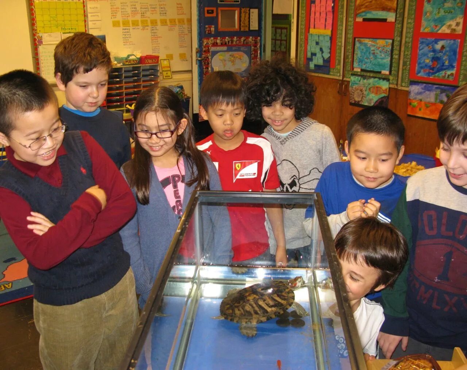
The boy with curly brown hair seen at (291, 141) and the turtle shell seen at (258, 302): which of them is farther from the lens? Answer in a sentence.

The farther one is the boy with curly brown hair.

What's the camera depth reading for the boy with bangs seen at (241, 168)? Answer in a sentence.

The camera is 2.14 metres from the boy with bangs seen at (241, 168).

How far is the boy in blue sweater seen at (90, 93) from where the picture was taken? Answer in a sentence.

Its depth is about 2.10 metres.

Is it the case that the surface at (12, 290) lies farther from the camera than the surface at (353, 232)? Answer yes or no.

yes

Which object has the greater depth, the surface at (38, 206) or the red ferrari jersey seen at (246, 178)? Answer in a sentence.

The red ferrari jersey seen at (246, 178) is the more distant one.

